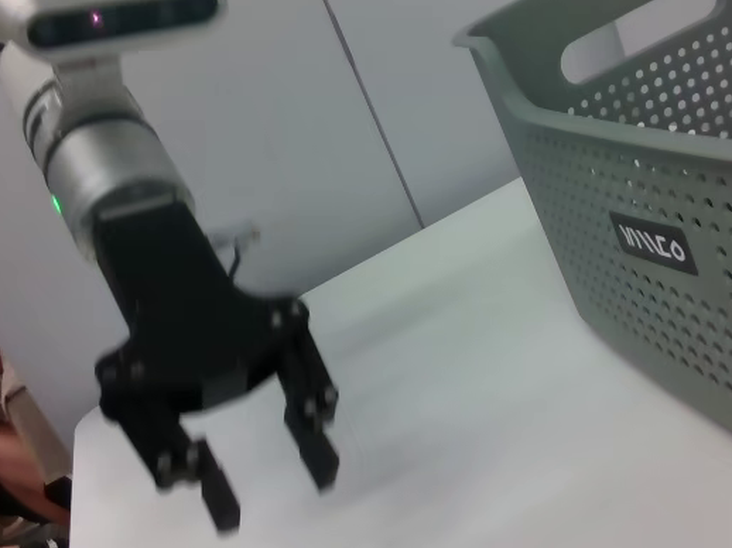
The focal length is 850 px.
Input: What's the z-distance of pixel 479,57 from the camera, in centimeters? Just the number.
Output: 44.2
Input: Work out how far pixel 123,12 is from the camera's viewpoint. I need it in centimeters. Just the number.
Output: 39.0
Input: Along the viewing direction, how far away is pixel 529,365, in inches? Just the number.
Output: 21.0
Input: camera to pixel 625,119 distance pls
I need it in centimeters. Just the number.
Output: 55.6
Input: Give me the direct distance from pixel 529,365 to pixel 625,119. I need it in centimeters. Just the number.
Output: 17.1
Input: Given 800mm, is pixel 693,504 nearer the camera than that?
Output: Yes.
